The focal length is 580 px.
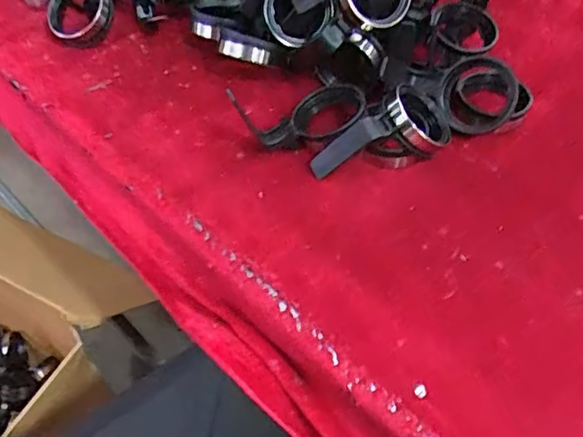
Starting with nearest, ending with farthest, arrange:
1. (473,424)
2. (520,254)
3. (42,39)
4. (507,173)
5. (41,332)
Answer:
(473,424), (520,254), (507,173), (42,39), (41,332)

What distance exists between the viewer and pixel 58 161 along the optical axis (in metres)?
0.633

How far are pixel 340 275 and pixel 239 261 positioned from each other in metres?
0.081

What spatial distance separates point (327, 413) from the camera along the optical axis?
41.9cm

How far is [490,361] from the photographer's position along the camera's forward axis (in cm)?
40.7

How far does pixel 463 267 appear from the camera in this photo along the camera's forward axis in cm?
46.3

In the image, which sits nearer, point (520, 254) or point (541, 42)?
point (520, 254)

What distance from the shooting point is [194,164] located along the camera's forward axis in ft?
1.731

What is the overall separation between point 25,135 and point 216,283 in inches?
14.43

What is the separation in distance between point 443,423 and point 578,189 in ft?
0.891

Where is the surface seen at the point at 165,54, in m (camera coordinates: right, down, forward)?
(-0.146, -0.190, 0.664)

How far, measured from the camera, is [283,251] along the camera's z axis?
46.3 centimetres

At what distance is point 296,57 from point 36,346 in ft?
2.751

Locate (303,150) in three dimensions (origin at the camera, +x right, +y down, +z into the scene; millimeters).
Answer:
(11, -63, 532)

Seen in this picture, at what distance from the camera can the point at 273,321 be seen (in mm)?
427

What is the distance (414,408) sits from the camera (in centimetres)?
38.4

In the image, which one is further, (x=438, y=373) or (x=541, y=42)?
(x=541, y=42)

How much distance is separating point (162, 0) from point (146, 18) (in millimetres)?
29

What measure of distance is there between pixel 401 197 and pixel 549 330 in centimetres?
16.0

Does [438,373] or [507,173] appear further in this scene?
[507,173]

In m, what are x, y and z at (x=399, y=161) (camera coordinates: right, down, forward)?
(0.100, -0.053, 0.537)

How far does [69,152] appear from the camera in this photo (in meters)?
0.579

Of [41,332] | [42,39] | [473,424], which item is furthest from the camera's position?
[41,332]
